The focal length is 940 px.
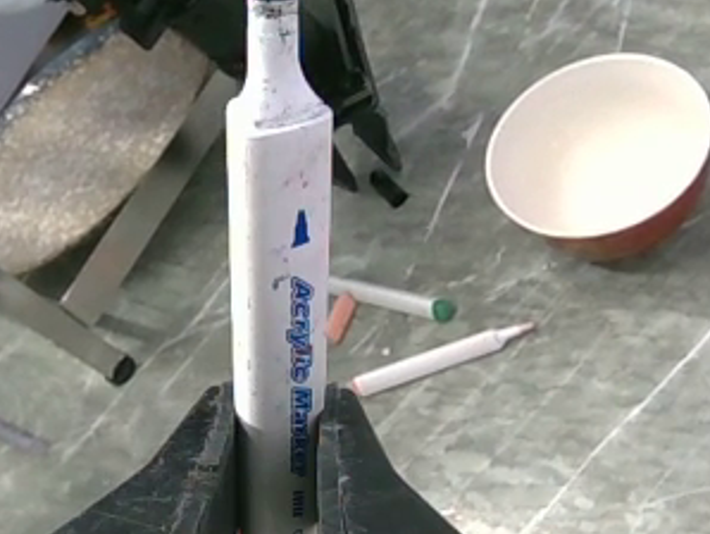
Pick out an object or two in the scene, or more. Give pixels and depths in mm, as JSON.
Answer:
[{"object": "white-barrelled pen", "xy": [277, 184], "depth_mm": 112}]

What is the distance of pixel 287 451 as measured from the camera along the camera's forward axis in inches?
5.15

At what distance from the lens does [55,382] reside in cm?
67.7

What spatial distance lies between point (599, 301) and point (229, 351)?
0.790 ft

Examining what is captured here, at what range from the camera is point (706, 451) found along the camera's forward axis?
44.7 centimetres

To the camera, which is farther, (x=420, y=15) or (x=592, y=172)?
(x=420, y=15)

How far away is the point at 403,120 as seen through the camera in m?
0.66

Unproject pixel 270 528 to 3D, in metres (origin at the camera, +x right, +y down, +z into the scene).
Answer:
(-0.013, 0.038, 0.136)

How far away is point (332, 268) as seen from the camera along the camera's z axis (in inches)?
24.14

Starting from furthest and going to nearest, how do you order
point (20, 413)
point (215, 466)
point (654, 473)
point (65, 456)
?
1. point (20, 413)
2. point (65, 456)
3. point (654, 473)
4. point (215, 466)

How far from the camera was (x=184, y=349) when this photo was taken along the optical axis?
2.083 ft

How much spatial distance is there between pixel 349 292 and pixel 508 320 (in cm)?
10.7

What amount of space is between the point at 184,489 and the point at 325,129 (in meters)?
0.04

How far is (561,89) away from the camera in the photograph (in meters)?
0.53

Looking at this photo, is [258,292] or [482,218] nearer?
[258,292]

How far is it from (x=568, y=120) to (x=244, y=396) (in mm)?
438

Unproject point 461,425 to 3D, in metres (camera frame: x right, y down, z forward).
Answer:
(0.057, 0.087, 0.511)

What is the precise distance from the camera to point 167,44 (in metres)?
0.75
